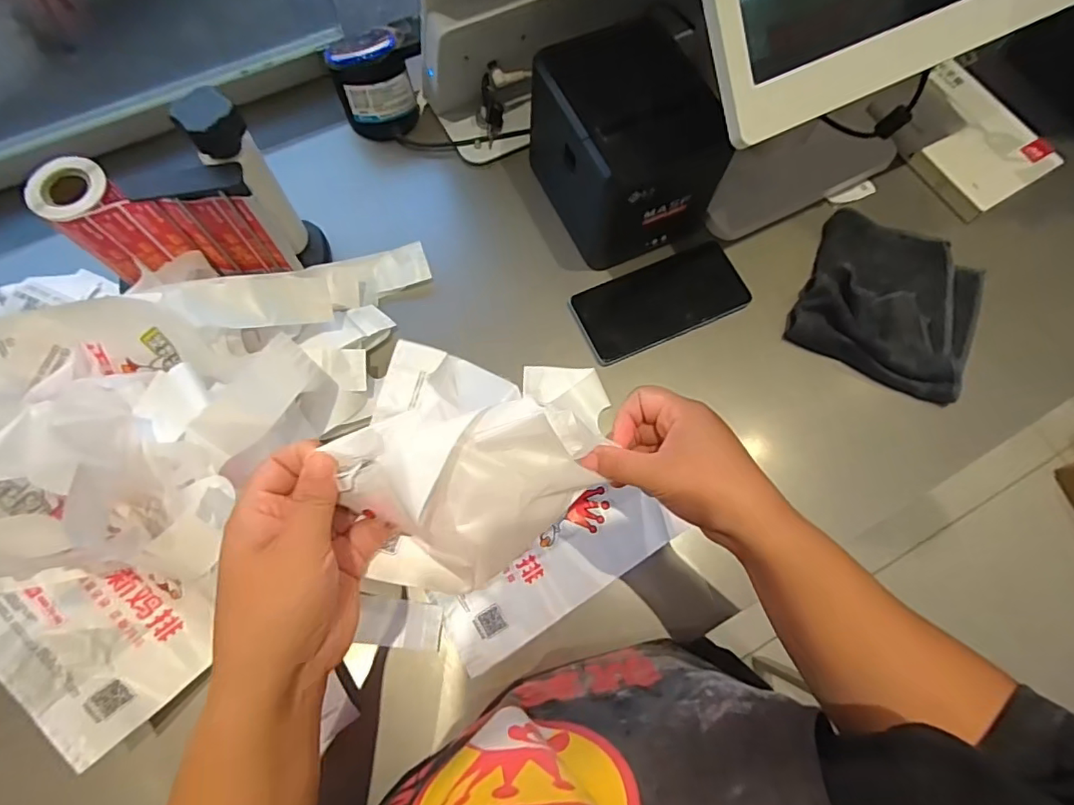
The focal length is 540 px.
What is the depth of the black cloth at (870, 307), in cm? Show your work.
Endpoints: (809, 276), (972, 341)
Physical size ~ 16.8 cm
Apparent size = sqrt((972 - 809)**2 + (341 - 276)**2) = 175 px
Distance from the camera = focal length * physical size / apparent size = 540 * 16.8 / 175 = 51.8 cm
